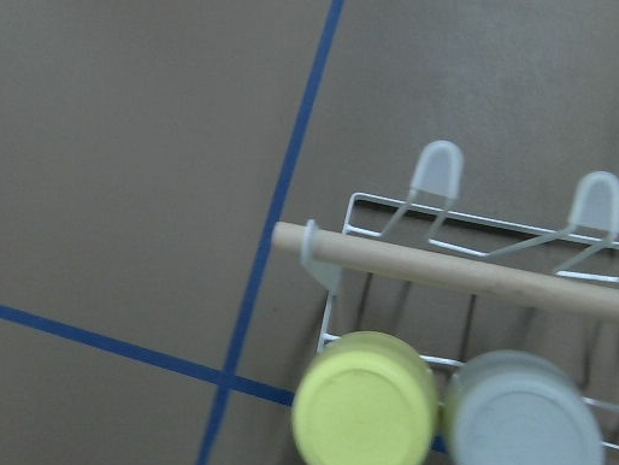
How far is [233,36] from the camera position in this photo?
0.45 metres

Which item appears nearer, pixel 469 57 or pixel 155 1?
pixel 469 57

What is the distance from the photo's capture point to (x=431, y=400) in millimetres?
238

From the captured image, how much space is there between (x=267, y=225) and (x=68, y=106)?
0.20 metres

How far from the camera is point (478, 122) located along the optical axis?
0.41 meters

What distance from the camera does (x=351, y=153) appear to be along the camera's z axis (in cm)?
41.8

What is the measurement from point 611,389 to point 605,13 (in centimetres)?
27.3

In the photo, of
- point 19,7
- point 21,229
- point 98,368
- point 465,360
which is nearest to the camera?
point 465,360

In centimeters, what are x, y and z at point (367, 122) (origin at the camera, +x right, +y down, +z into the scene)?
(4.4, -8.4, 42.1)

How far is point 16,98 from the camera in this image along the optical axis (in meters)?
0.47

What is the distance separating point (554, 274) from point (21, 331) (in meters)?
0.39

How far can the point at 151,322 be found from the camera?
413 millimetres

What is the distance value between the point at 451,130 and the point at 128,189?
0.824 feet

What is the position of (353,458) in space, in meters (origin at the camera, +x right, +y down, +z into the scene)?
(0.018, 0.094, 0.232)

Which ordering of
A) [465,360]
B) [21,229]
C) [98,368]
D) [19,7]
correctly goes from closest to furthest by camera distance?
1. [465,360]
2. [98,368]
3. [21,229]
4. [19,7]

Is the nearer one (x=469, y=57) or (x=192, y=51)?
(x=469, y=57)

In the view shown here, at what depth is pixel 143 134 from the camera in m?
0.44

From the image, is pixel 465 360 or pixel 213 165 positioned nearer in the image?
pixel 465 360

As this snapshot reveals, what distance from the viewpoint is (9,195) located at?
44.8 centimetres

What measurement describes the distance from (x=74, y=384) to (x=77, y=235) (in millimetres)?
112

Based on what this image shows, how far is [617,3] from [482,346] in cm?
27.7

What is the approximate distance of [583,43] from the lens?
1.350 feet

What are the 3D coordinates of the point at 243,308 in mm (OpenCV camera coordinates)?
(-48, 56, 405)
